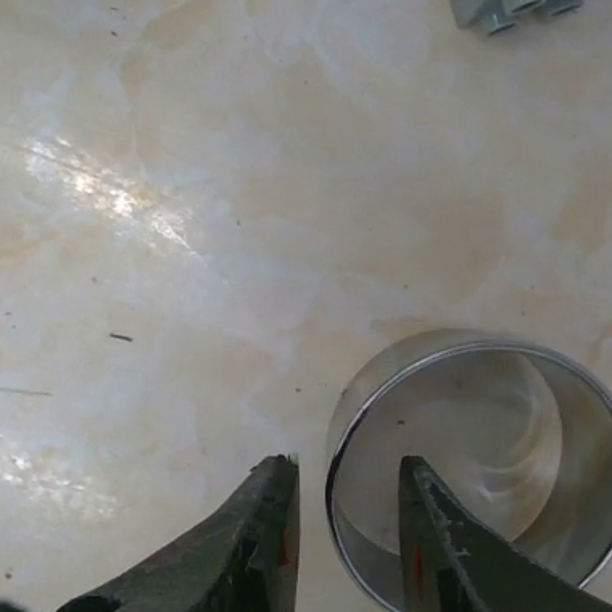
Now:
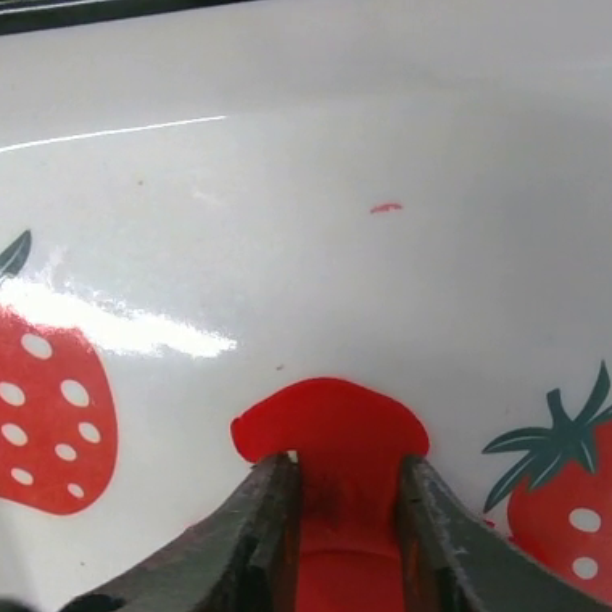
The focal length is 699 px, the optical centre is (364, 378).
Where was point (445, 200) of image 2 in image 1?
out of view
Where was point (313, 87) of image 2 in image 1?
out of view
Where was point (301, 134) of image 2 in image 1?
out of view
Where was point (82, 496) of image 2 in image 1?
out of view
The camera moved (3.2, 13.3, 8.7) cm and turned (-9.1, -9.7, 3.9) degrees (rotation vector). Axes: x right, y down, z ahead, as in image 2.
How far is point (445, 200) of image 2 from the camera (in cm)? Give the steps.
Match in image 1: out of view, so can't triangulate
Depth ≈ 13.0 cm
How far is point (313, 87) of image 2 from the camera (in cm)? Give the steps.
Match in image 1: out of view, so can't triangulate
Depth ≈ 12.4 cm
